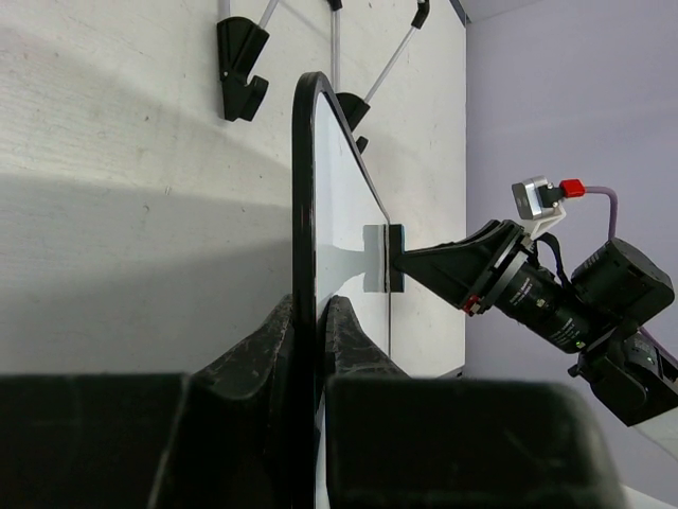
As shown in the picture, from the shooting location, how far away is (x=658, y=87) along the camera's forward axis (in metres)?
0.690

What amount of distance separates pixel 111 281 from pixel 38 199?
0.186 ft

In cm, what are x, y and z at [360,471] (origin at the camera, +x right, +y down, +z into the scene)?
(0.2, 1.5, 2.9)

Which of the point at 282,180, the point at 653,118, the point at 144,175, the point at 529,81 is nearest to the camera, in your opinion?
the point at 144,175

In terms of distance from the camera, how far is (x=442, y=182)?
0.696m

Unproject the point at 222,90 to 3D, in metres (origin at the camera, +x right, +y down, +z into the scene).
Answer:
(-0.079, -0.122, 0.301)

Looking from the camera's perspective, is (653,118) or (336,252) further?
(653,118)

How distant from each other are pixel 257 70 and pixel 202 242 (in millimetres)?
152

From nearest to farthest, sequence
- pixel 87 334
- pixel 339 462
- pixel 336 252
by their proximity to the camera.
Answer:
pixel 339 462 → pixel 336 252 → pixel 87 334

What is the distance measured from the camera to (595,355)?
15.61 inches

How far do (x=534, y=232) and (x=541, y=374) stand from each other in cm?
46.5

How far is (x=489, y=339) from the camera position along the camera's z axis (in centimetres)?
81.7

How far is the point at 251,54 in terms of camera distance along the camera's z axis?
0.292 metres

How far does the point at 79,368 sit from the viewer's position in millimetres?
224

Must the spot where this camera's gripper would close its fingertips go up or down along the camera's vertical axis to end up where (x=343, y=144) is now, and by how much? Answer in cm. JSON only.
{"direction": "up", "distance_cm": 6.3}

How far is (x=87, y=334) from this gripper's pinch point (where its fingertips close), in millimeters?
152

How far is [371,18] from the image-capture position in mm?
498

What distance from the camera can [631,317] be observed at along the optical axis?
0.386m

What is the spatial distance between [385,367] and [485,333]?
2.645 ft

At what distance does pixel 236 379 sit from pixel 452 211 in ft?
2.347

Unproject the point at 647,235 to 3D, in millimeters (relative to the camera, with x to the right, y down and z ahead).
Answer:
(528, -38, 686)

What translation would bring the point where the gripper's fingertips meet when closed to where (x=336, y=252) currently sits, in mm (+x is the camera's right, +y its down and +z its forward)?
(7, -19, 2)

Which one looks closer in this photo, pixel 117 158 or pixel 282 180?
pixel 117 158

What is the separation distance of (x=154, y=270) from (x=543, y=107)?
0.791m

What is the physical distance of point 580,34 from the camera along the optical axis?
29.81 inches

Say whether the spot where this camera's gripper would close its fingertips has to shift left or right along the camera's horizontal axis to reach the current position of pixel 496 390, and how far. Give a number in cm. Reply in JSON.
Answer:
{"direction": "right", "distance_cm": 1.8}
